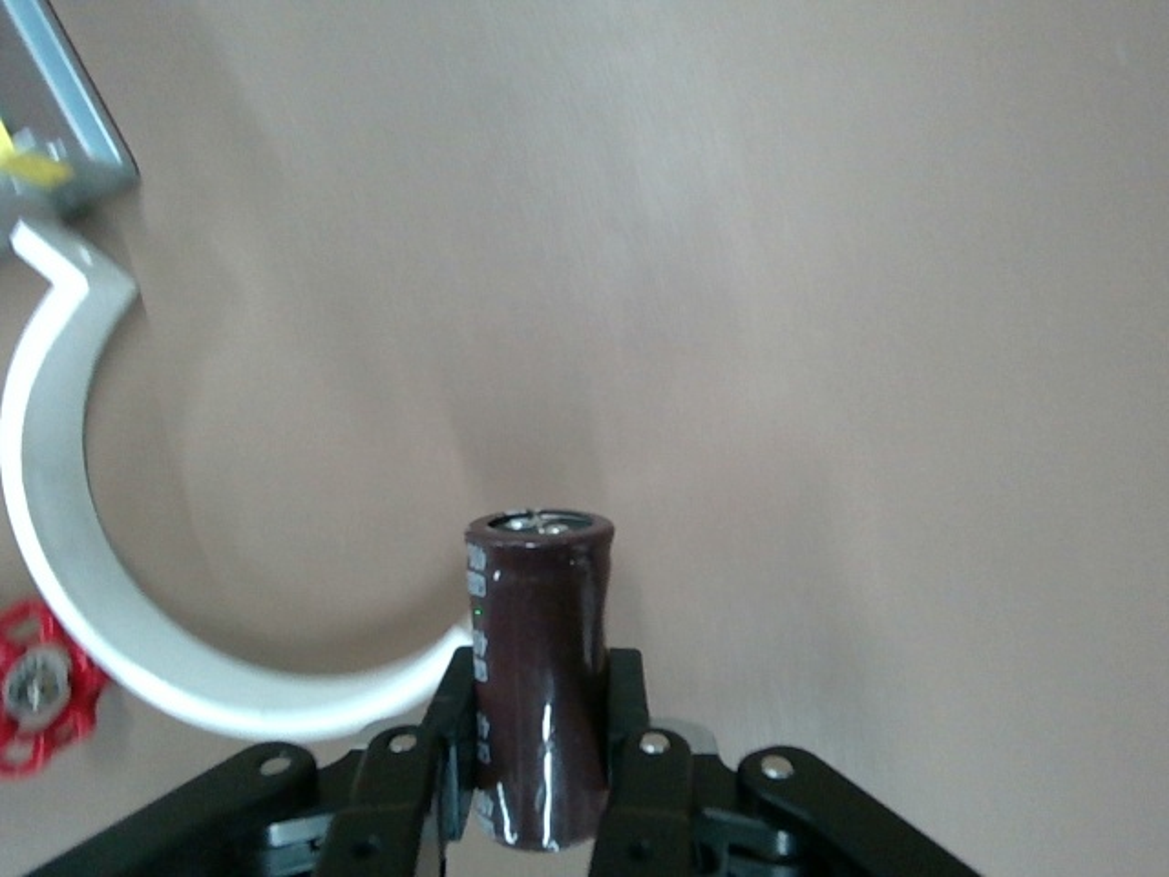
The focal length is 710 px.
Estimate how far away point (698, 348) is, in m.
0.213
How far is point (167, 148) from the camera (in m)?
0.221
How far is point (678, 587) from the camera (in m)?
0.223
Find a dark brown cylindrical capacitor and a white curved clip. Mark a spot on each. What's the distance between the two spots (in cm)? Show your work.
Dark brown cylindrical capacitor: at (537, 565), depth ≈ 12.7 cm
White curved clip: at (196, 684), depth ≈ 22.5 cm
Offset in the image plane ≈ 12.9 cm
Depth offset = 22.5 − 12.7 = 9.8 cm
Total distance = √(offset in the image plane² + depth offset²) = √(12.9² + 9.8²) = 16.2 cm
